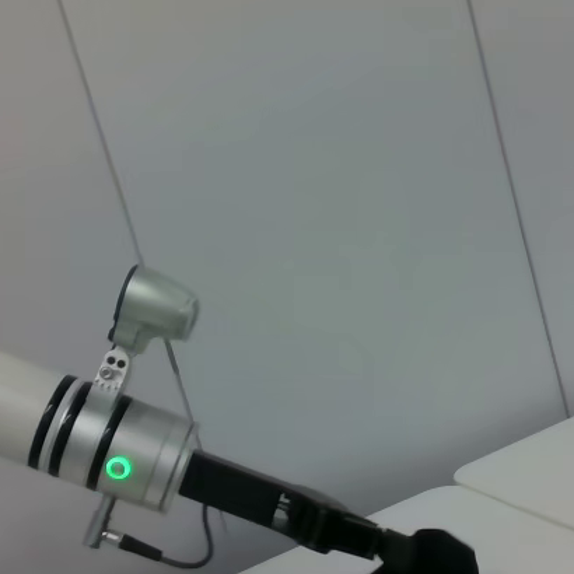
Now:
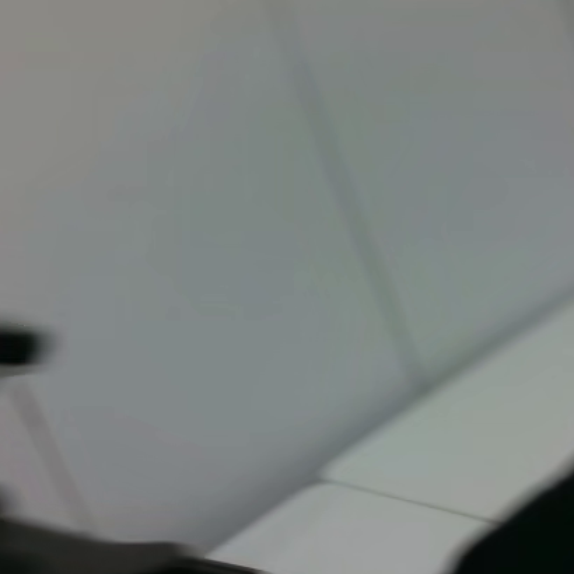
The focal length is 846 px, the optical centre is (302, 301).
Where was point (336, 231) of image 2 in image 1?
[474, 220]
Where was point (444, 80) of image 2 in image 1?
out of view
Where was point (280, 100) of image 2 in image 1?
[435, 76]
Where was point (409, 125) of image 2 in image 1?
[566, 118]
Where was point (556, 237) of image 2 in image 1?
out of view
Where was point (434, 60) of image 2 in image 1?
out of view
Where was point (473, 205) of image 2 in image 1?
out of view
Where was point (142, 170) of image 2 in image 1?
[286, 131]
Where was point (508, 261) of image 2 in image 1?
out of view
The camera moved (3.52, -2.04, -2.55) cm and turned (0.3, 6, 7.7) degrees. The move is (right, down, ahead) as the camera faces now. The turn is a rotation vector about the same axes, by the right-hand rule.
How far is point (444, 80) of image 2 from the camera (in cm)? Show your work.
Match in image 1: out of view, so can't triangulate
Depth: about 98.1 cm
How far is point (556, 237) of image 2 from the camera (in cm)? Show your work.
Match in image 1: out of view, so can't triangulate
Depth: about 106.8 cm
